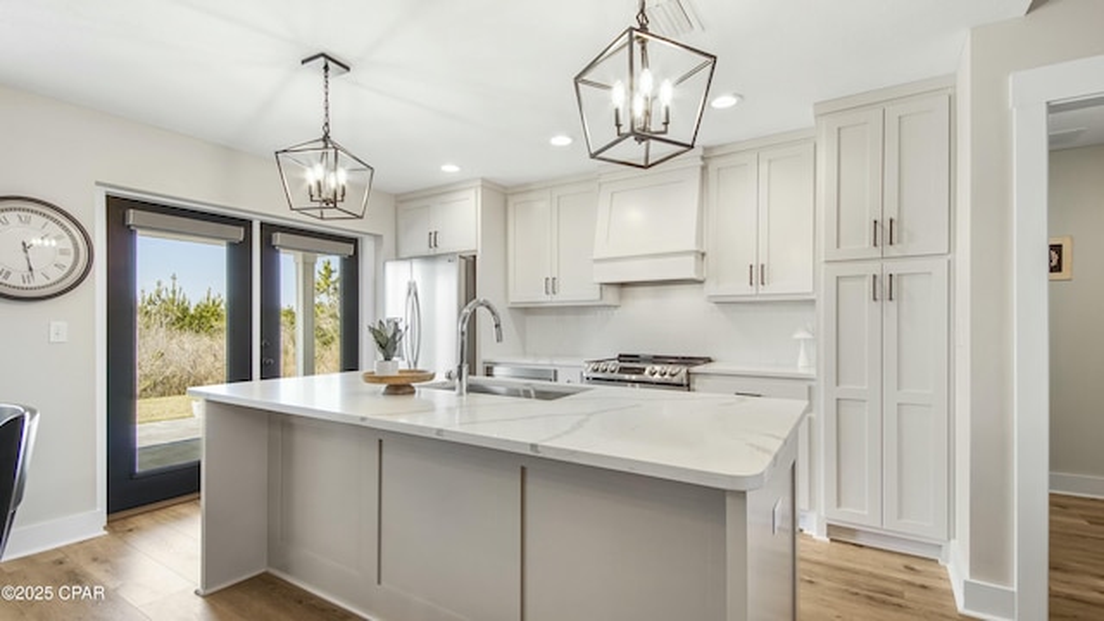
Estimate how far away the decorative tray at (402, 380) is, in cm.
225.7
